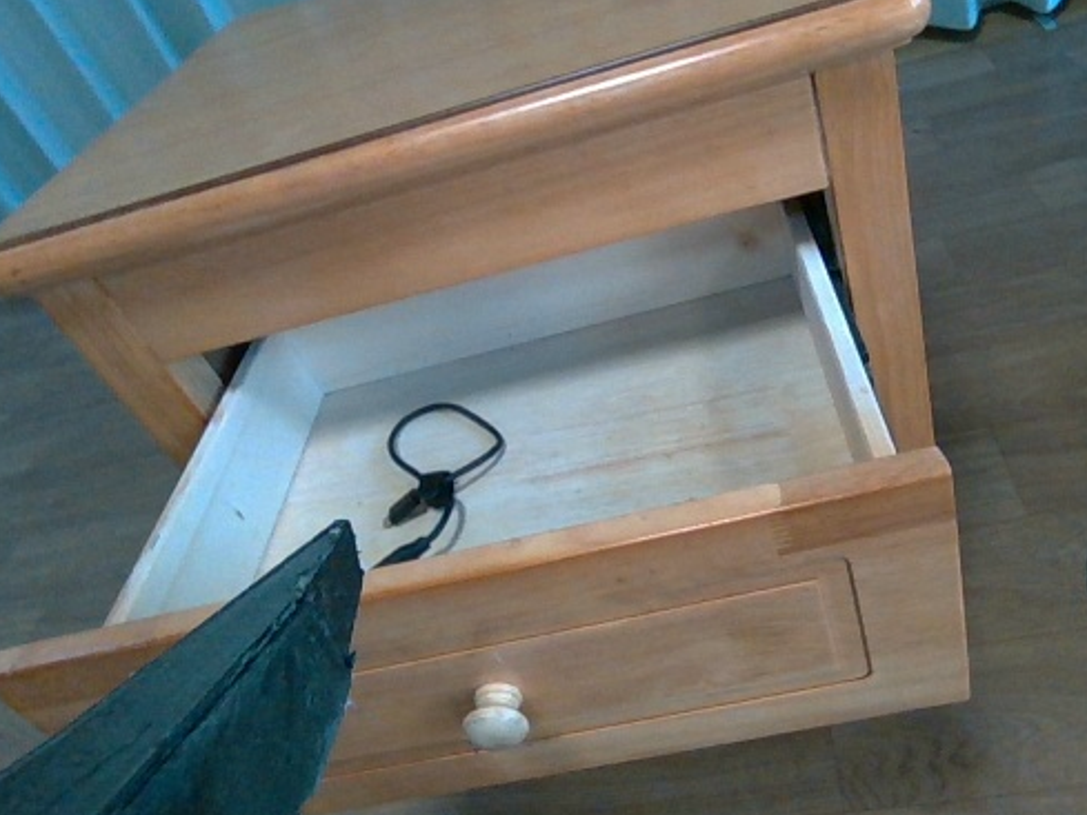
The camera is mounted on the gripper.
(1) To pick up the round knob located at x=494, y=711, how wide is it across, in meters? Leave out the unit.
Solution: 0.022
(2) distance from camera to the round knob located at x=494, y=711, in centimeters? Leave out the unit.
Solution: 33.2
